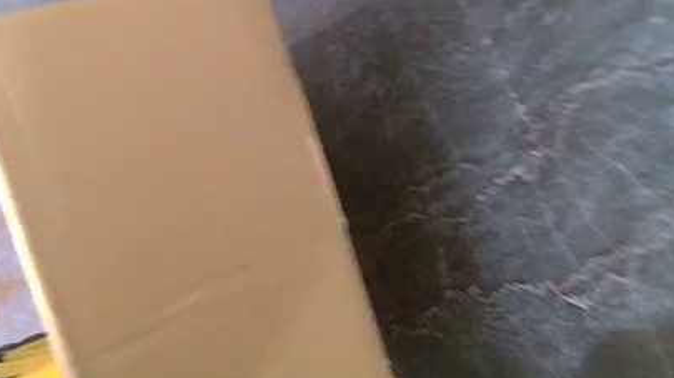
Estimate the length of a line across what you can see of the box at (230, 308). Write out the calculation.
Physical size ≈ 4.2 cm
Edge pixels: (62, 367), (355, 266)
Size in pixels = sqrt((355 - 62)^2 + (367 - 266)^2) = 310 px
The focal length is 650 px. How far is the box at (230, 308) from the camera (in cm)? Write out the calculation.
Distance = focal length * physical size / size in pixels = 650 * 4.2 / 310 = 8.8 cm
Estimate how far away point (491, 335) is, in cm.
11.2
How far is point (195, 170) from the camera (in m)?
0.088
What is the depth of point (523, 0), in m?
0.085
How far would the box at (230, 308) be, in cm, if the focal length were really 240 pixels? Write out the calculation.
Distance = focal length * physical size / size in pixels = 240 * 4.2 / 310 = 3.3 cm
